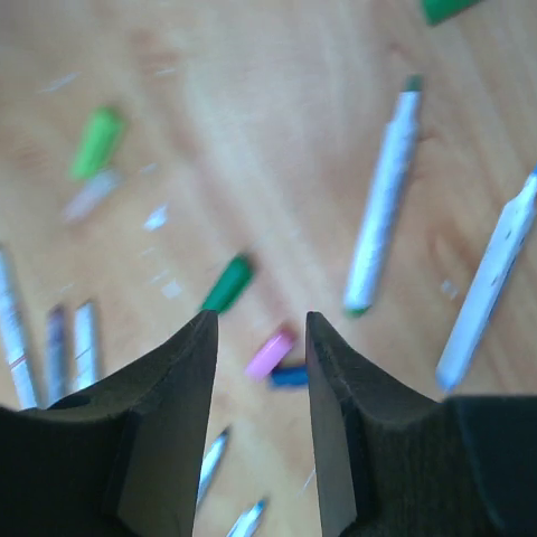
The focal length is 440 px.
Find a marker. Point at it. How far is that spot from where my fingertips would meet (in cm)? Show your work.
Where the fingertips would meet: pixel (260, 323), depth ≈ 14.9 cm
Marker: pixel (518, 215), depth ≈ 18.1 cm
Forward = object depth − fingertip depth = 18.1 − 14.9 = 3.2 cm
Right of the fingertips ≈ 10.6 cm
Down from the fingertips ≈ -4.1 cm
Straight-line distance = √(forward² + right² + down²) = √(3.2² + 10.6² + (-4.1)²) = 11.8 cm
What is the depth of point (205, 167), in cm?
22.8
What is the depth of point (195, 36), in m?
0.21
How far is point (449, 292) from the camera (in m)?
0.21
